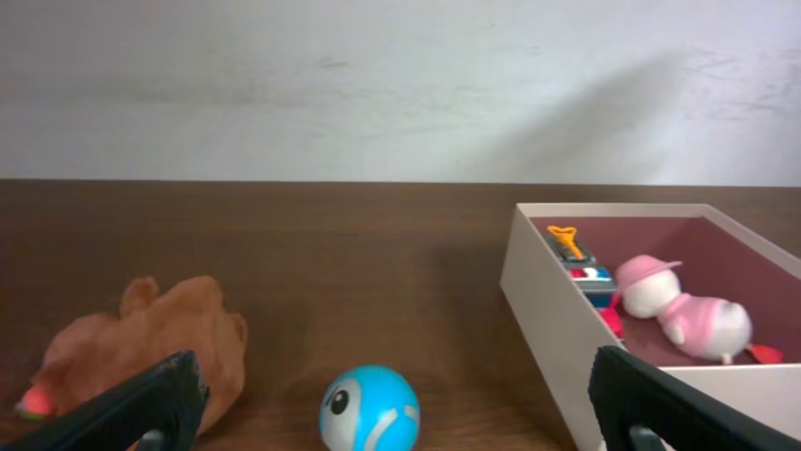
Query: With x increasing toward the image's left edge, which of the blue ball or the brown plush has the larger x?
Result: the brown plush
Query: Should someone push the brown plush leftward, as the camera sees it, to bring it within the gripper's reach?
Result: no
